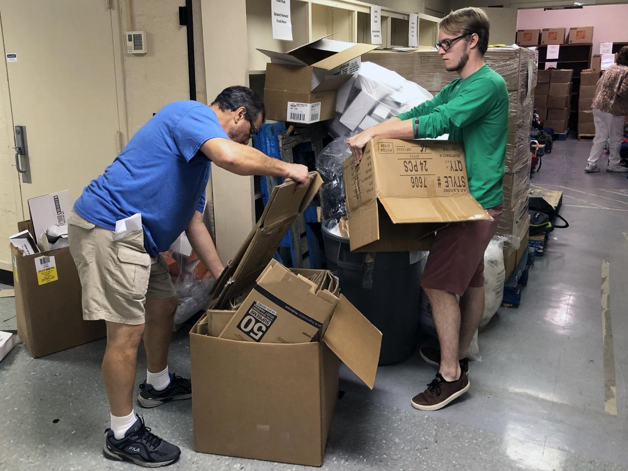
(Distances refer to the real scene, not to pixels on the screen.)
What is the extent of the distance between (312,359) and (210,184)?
1353 mm

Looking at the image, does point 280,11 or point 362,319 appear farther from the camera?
point 280,11

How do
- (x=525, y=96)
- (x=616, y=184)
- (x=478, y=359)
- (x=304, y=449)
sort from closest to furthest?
(x=304, y=449)
(x=478, y=359)
(x=525, y=96)
(x=616, y=184)

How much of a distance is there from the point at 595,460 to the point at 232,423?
4.24 feet

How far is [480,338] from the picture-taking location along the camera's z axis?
115 inches

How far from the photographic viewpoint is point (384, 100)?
2859 mm

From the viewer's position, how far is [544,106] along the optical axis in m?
10.2

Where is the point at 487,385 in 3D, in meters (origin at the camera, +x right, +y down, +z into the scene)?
(0.77, 0.67, 2.48)

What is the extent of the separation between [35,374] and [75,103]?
1.48m

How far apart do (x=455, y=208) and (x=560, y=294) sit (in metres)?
1.85

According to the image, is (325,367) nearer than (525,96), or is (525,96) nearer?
(325,367)

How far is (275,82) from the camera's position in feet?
9.04

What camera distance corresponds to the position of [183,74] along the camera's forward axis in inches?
109

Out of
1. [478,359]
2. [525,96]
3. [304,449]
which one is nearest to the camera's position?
[304,449]

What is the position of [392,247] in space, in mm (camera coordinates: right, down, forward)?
(325, 49, 2310)

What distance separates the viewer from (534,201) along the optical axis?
4564mm

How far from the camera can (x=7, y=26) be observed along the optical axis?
3.21 meters

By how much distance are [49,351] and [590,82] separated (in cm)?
1020

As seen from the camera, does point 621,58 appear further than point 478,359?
Yes

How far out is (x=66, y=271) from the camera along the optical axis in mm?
2717

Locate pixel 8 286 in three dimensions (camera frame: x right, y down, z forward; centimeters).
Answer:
(-196, 32, 359)

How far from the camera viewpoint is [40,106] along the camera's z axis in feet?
10.6

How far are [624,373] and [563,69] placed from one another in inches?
367
